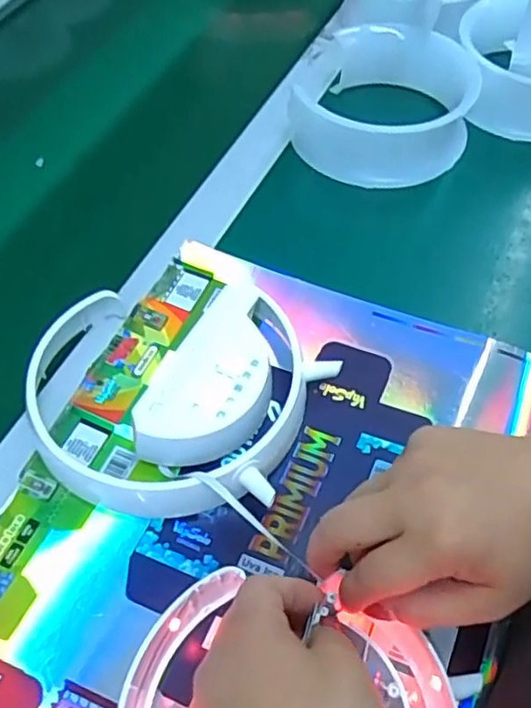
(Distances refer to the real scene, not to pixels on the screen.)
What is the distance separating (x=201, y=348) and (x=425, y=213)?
235mm

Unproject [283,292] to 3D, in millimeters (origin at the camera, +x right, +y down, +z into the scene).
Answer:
(13, -42, 446)

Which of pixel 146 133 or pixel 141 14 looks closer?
pixel 146 133

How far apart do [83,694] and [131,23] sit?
2.759 ft

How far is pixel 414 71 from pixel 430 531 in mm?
461

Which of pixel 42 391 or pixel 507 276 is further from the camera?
pixel 507 276

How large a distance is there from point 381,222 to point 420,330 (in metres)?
0.112

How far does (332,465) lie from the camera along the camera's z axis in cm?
37.2

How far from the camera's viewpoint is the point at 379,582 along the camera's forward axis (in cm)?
26.1

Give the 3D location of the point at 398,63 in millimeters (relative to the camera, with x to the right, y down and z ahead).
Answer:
(117, -252, 574)

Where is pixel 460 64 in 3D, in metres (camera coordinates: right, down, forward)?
(0.162, -0.237, 0.539)

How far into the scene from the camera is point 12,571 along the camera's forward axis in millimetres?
336

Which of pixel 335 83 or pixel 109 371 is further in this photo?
pixel 335 83

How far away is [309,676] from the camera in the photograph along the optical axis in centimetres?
21.9

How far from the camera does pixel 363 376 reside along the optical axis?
40.5 centimetres

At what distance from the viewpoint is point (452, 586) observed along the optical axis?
0.852 feet

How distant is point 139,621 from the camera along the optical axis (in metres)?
0.322

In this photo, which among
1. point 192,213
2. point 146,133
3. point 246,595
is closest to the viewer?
point 246,595

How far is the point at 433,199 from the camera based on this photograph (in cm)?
51.6

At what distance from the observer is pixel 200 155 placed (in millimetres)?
771

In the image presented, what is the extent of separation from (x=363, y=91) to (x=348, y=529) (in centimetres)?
44.8

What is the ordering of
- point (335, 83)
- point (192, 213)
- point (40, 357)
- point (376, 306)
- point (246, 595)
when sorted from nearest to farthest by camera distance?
point (246, 595) → point (40, 357) → point (376, 306) → point (192, 213) → point (335, 83)

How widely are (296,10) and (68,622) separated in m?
0.699
